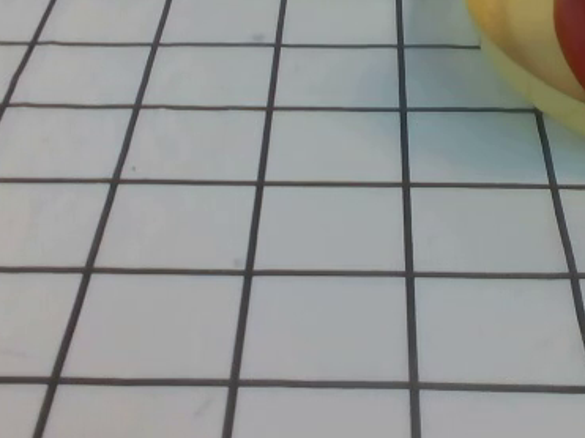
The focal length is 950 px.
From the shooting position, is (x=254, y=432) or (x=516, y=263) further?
(x=516, y=263)

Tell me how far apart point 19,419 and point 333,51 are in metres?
0.181

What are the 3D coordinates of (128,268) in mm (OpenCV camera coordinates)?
(-49, 15, 289)

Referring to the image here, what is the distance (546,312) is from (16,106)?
0.201m

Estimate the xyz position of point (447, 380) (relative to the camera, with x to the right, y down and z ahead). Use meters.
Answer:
(0.041, 0.043, 0.254)

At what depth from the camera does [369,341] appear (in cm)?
26.4

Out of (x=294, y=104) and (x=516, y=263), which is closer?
(x=516, y=263)

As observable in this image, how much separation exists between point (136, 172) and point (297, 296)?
7.8 cm

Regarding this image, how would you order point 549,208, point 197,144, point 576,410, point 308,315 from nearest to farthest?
point 576,410 < point 308,315 < point 549,208 < point 197,144

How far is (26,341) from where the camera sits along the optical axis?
0.271 m

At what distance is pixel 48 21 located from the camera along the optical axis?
0.387 meters

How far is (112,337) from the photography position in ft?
0.886

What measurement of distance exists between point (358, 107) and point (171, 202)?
7.7 cm

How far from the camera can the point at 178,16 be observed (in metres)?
0.385

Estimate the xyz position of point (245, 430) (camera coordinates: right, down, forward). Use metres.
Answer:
(-0.012, 0.054, 0.246)

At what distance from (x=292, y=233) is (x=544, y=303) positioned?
0.078 m

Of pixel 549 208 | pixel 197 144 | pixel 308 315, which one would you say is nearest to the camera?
pixel 308 315

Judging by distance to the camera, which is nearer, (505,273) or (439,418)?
(439,418)

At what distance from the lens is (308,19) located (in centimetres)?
37.9

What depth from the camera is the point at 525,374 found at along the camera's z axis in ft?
0.831

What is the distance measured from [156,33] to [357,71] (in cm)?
8.3

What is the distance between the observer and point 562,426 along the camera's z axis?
0.242 metres

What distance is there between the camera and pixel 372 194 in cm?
30.5
